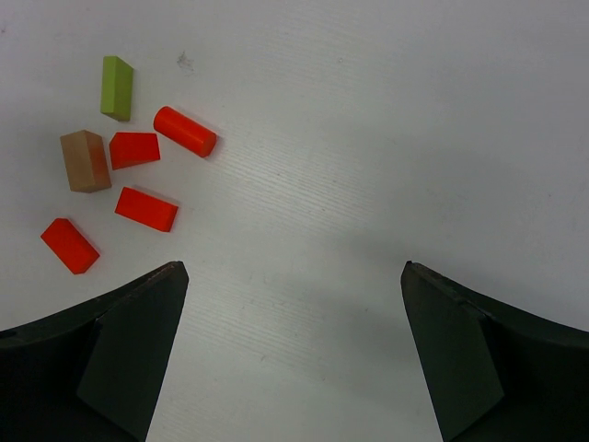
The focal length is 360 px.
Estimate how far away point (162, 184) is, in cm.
32.7
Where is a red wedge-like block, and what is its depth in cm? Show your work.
Location: (132, 147)
Opposite edges: (111, 151), (157, 143)
Size in the image = sqrt((157 - 111)^2 + (151 - 143)^2) = 47 px
True size ≈ 4.1 cm
Distance = focal length * true size / size in the image = 360 * 4.1 / 47 = 31.4 cm
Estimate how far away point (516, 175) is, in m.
0.288
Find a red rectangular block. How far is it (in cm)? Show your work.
Location: (138, 206)
Opposite edges: (119, 199), (173, 220)
Size in the image = sqrt((173 - 119)^2 + (220 - 199)^2) = 58 px
True size ≈ 5.2 cm
Distance = focal length * true size / size in the image = 360 * 5.2 / 58 = 32.3 cm
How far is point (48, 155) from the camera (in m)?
0.343
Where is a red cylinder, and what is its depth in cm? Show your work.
Location: (170, 123)
Opposite edges: (156, 115), (212, 147)
Size in the image = sqrt((212 - 156)^2 + (147 - 115)^2) = 64 px
True size ≈ 5.4 cm
Distance = focal length * true size / size in the image = 360 * 5.4 / 64 = 30.4 cm
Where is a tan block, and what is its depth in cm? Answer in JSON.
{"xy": [83, 147], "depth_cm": 31.2}
